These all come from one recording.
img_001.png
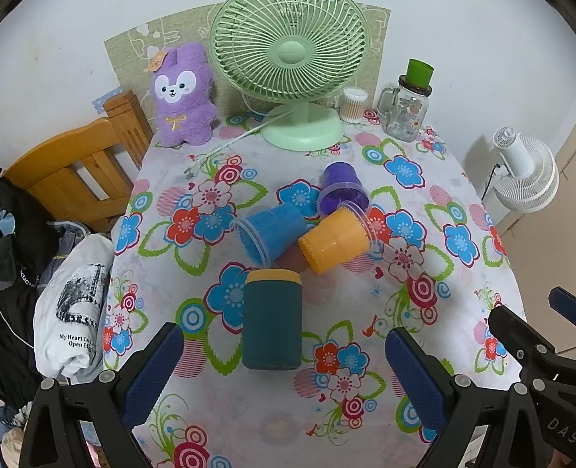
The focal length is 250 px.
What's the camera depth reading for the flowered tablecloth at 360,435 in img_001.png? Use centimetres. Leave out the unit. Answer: 21.4
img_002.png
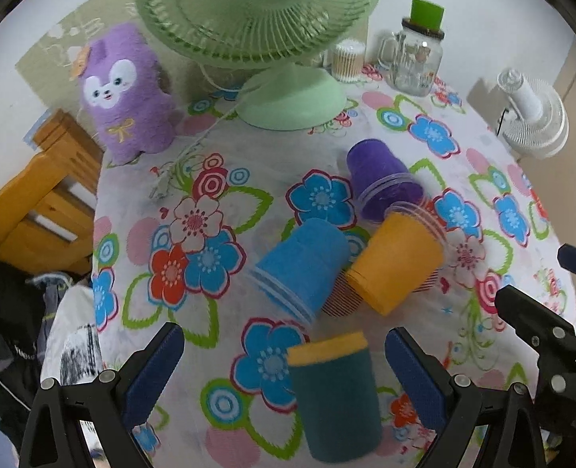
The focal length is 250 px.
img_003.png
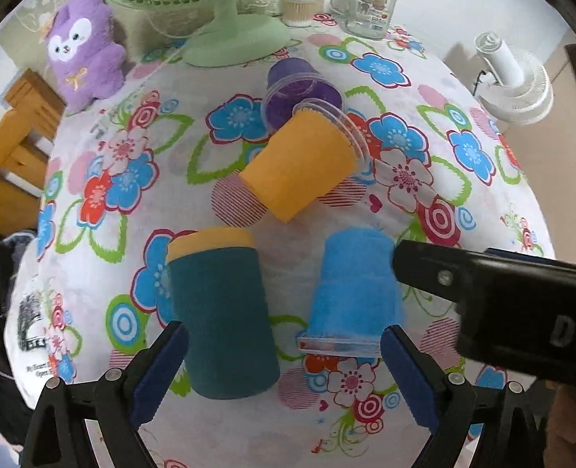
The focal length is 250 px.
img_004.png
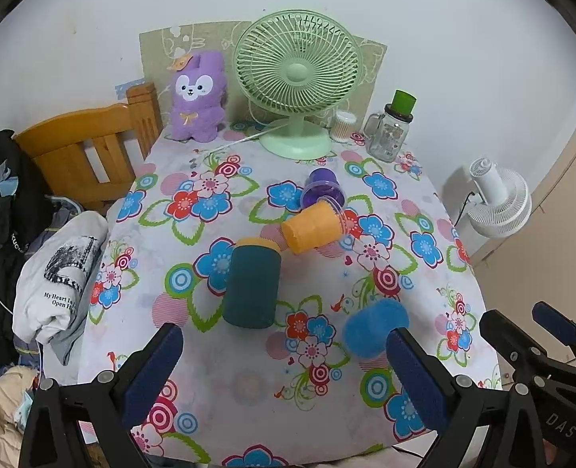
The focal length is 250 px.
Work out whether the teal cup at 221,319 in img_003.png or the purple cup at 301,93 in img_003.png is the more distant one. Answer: purple cup
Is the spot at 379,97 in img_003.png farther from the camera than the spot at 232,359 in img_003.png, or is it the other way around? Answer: spot at 379,97 in img_003.png
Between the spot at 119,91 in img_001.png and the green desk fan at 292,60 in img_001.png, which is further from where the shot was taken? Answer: spot at 119,91 in img_001.png
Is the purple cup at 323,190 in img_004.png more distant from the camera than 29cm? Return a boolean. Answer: true
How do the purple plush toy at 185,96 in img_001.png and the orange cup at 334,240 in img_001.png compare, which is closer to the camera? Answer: orange cup
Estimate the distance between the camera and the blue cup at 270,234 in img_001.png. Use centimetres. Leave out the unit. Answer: 29.4
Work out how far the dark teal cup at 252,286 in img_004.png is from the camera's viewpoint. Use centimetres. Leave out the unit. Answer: 29.0
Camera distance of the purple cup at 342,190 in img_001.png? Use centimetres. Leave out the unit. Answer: 32.5
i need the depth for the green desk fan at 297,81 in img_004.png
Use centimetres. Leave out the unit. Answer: 35.5
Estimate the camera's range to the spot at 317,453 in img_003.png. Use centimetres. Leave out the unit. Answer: 15.1
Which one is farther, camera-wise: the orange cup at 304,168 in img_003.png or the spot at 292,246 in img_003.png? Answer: spot at 292,246 in img_003.png
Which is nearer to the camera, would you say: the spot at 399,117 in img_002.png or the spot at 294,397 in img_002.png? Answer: spot at 294,397 in img_002.png
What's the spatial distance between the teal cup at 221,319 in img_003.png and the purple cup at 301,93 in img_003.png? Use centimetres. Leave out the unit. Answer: 18.7
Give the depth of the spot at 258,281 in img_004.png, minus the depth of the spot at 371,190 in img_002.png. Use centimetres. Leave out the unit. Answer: 8.8
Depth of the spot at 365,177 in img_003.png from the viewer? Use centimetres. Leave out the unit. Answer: 22.7
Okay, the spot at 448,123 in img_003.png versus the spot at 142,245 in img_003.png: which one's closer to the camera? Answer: spot at 142,245 in img_003.png
